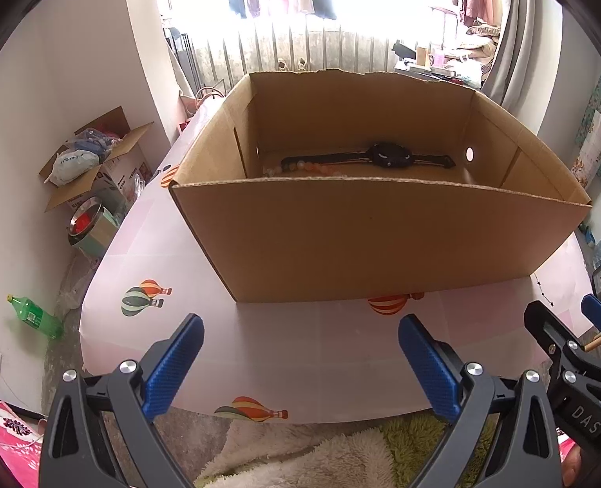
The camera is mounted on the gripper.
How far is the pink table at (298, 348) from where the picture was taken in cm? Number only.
15.3

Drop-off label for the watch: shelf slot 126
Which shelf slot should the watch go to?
The watch should go to shelf slot 126.

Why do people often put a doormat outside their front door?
It lets people wipe dirt and water off their shoes before coming inside.

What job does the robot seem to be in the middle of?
Possibly picking up or placing a watch

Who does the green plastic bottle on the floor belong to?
Can't tell from the photo

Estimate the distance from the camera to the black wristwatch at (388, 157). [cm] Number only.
25.9

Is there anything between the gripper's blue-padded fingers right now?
No, the fingers are open and aren't holding anything.

